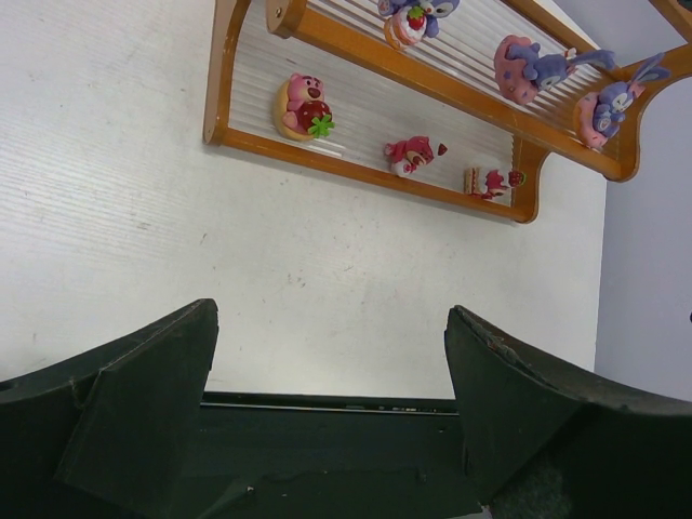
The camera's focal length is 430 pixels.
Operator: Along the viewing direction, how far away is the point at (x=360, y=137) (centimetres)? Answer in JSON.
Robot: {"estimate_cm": 49.3}
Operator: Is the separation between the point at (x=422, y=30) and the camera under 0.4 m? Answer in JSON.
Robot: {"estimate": true}
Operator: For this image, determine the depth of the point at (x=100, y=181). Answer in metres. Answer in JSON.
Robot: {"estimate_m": 0.345}
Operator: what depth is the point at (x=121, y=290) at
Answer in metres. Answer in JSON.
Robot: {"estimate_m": 0.353}
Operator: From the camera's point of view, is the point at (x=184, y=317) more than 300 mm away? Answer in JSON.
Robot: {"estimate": false}
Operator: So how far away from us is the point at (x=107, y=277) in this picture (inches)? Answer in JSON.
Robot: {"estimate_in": 13.7}
